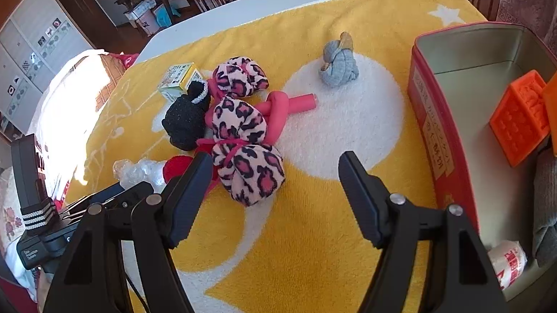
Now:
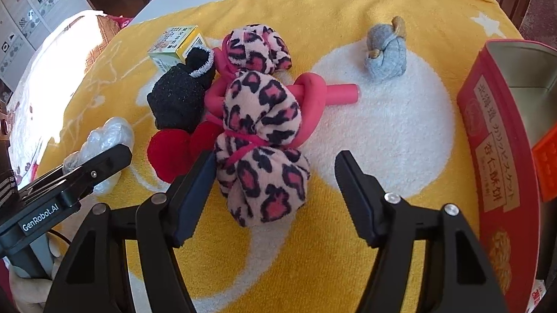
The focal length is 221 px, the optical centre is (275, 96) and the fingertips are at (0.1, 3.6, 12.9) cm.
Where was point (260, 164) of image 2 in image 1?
[248, 154]
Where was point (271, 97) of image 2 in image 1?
[244, 112]
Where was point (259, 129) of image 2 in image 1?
[241, 134]
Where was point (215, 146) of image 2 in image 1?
[213, 153]
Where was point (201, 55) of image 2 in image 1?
[198, 86]
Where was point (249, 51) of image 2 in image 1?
[231, 79]
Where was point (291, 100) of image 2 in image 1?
[256, 112]
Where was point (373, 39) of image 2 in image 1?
[324, 55]
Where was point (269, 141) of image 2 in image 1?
[249, 140]
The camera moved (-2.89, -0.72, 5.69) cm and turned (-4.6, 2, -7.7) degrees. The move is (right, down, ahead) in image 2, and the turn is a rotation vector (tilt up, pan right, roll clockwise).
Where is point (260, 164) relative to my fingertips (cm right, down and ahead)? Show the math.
Match in image 1: (248, 154)
Lens distortion: small
Without the rotation = (248, 154) rotated by (4.6, -2, 7.7) degrees = (234, 131)
Parallax in y = 131 - 164 = -33 px
Pixels from centre = 131 - 96 = 35 px
Depth = (focal length * move down - pixels from centre * move ahead) / parallax = (221 * (-0.72) - 35 * 5.69) / (-33) = (-159.12 - 199.15) / (-33) = -358.27 / (-33) = 10.9 cm
Right of the camera = (x - centre x) * depth / focal length = (260 - 275) * 10.9 / 221 = -0.7 cm
Down from the camera = (y - centre y) * depth / focal length = (164 - 96) * 10.9 / 221 = 3.4 cm
From the fingertips = (right, down, depth) - fingertips = (-0.7, 3.4, 10.9) - (0.1, 3.6, 12.9) = (-0.8, -0.2, -2.0) cm
Between the fingers? yes
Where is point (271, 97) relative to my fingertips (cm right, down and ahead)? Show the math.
Match in image 1: (244, 112)
Lens distortion: small
Without the rotation = (244, 112) rotated by (4.6, -2, 7.7) degrees = (235, 89)
Parallax in x = 235 - 271 = -36 px
Pixels from centre = 235 - 275 = -40 px
Depth = (focal length * move right - pixels from centre * move ahead) / parallax = (221 * (-2.89) - (-40) * 5.69) / (-36) = (-638.69 - (-227.6)) / (-36) = -411.09 / (-36) = 11.4 cm
Right of the camera = (x - centre x) * depth / focal length = (271 - 275) * 11.4 / 221 = -0.2 cm
Down from the camera = (y - centre y) * depth / focal length = (97 - 96) * 11.4 / 221 = 0.1 cm
From the fingertips = (right, down, depth) - fingertips = (-0.2, 0.1, 11.4) - (0.1, 3.6, 12.9) = (-0.3, -3.5, -1.5) cm
Between the fingers? no
